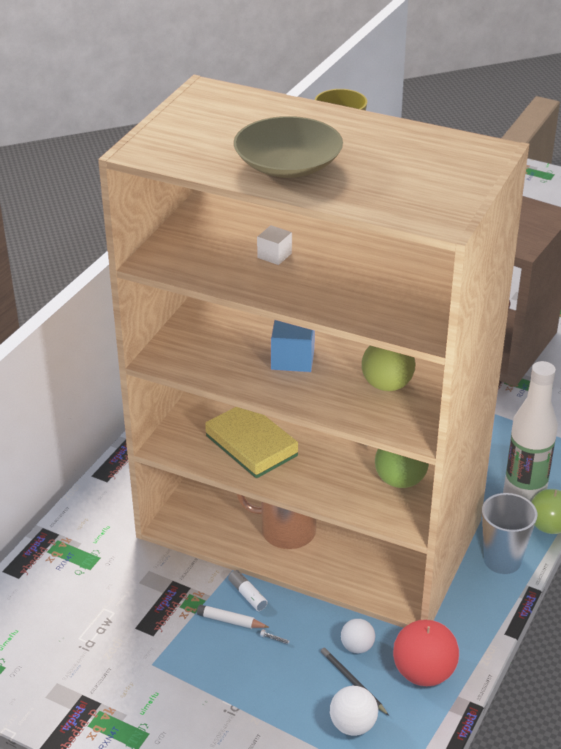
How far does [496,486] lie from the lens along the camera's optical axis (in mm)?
1912

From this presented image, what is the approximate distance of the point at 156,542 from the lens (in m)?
1.822

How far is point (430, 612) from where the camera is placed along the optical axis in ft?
5.521

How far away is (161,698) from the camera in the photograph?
1.621 meters

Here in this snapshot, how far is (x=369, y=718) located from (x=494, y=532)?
31.7cm

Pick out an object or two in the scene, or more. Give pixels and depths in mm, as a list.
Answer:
- block [291, 347]: 1616 mm
- ball [353, 710]: 1545 mm

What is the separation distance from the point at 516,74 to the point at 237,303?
302.1 centimetres

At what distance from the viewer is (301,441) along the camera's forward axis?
175.7 cm

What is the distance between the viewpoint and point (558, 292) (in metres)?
2.122

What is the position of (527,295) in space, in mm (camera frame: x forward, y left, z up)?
(1981, -368, 118)

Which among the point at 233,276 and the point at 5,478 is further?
the point at 5,478

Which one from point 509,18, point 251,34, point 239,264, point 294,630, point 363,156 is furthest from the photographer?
point 509,18

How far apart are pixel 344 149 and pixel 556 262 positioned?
67.6 centimetres

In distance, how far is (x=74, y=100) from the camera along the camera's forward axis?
391.4 centimetres

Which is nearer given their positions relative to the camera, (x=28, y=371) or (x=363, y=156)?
(x=363, y=156)

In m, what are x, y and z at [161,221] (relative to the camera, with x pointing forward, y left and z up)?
(1.632, 0.145, 0.187)

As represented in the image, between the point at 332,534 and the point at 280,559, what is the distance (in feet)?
0.281

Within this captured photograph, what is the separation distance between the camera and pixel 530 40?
14.224 feet
